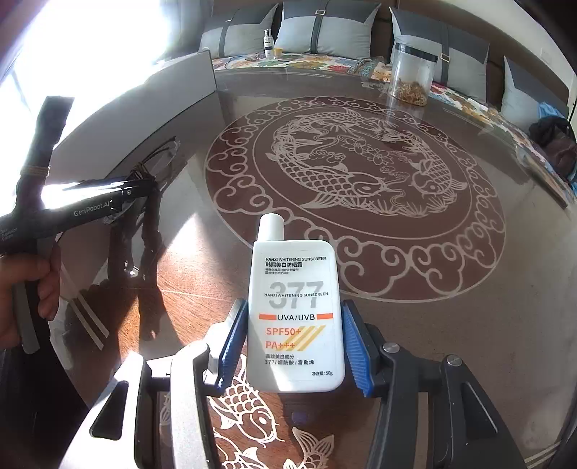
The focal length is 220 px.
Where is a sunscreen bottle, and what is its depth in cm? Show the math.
Position in the image: (295, 326)
Edges: (248, 302), (339, 302)
Apparent size = 339 − 248 = 91 px
Actual size ≈ 4.5 cm
Depth = focal length × actual size / apparent size = 220 × 4.5 / 91 = 10.9 cm
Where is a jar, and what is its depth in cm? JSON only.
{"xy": [415, 78], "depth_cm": 27.3}
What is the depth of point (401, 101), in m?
0.312
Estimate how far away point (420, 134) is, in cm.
24.3
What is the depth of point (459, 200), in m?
0.177
